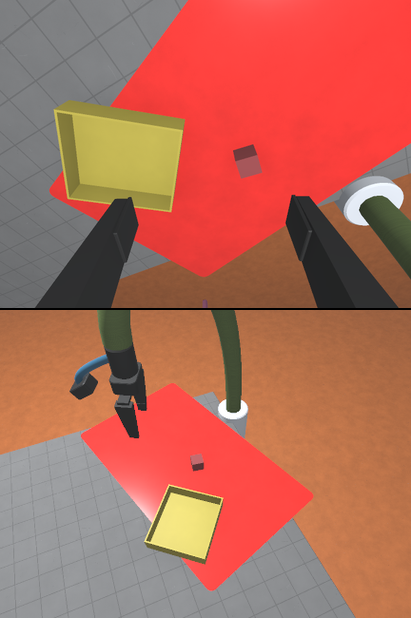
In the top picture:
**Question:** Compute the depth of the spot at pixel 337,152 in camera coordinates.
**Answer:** ~34.1 centimeters

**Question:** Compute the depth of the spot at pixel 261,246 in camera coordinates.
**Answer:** ~175.7 centimeters

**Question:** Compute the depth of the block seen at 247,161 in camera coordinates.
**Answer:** ~31.3 centimeters

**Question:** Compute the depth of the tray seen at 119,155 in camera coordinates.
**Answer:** ~34.0 centimeters

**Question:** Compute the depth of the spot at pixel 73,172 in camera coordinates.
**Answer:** ~33.8 centimeters

